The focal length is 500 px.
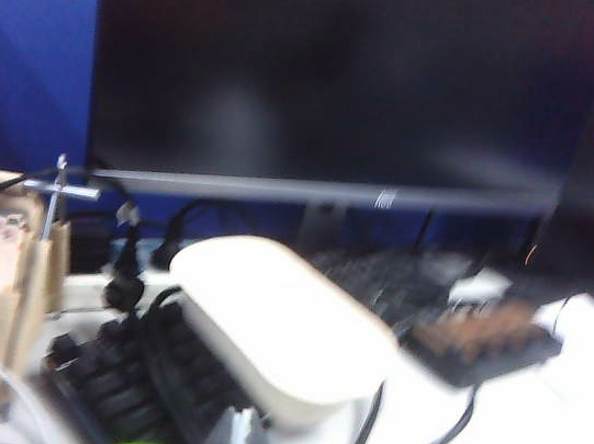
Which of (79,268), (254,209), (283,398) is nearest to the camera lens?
(283,398)

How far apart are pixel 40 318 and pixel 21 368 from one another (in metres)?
0.039

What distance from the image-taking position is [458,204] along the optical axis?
24.39 inches

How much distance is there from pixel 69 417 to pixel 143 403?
2.47 inches

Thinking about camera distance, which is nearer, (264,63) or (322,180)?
(264,63)

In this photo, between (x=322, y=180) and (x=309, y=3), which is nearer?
(x=309, y=3)

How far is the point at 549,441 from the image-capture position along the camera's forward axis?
1.462 ft

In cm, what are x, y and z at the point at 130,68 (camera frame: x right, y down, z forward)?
(-13.1, -12.0, 38.9)

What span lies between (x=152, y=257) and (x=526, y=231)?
2.108 ft

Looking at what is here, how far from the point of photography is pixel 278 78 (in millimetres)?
447

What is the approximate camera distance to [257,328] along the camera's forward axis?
1.257 ft

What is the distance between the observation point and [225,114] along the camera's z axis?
437mm

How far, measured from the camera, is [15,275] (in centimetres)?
33.9

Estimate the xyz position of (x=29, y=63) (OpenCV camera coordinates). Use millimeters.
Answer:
(-256, -152, 474)

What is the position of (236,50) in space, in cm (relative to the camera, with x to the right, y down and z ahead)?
(-5.1, -14.5, 42.0)

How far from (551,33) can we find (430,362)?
0.404m

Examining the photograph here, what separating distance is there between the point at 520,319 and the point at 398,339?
179 millimetres

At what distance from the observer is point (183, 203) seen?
597 mm

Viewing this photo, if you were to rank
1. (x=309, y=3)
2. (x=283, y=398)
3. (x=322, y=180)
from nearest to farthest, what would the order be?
(x=283, y=398)
(x=309, y=3)
(x=322, y=180)

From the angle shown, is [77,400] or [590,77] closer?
[77,400]

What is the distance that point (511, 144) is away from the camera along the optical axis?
0.628 metres

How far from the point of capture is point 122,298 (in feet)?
1.351

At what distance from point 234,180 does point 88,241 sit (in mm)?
147
